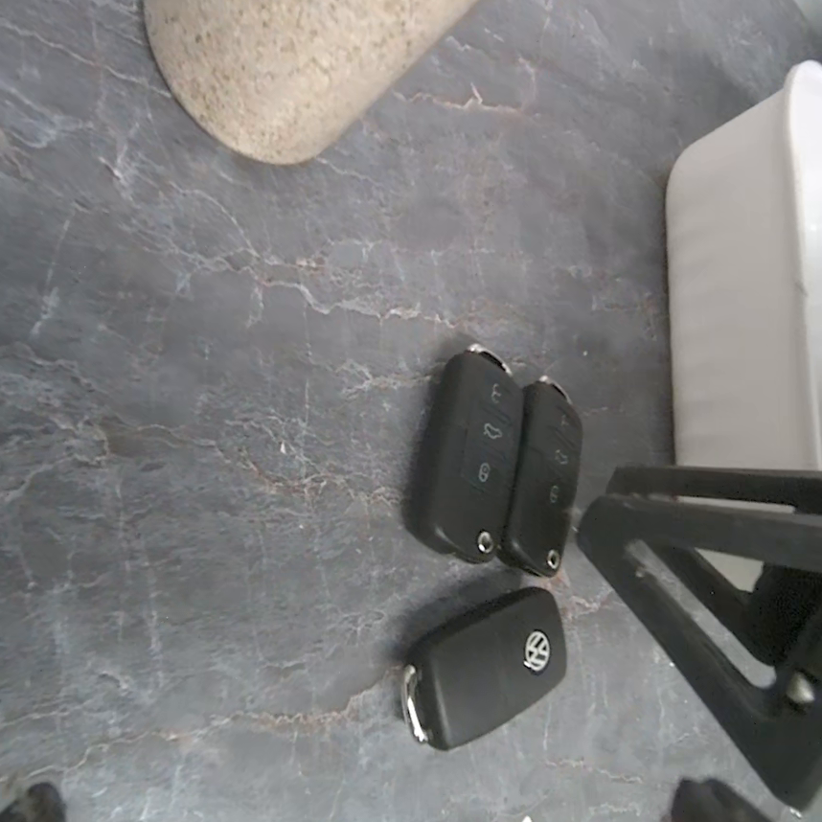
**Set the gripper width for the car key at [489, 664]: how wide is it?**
About 3.5 cm.

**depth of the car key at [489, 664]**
About 20.1 cm.

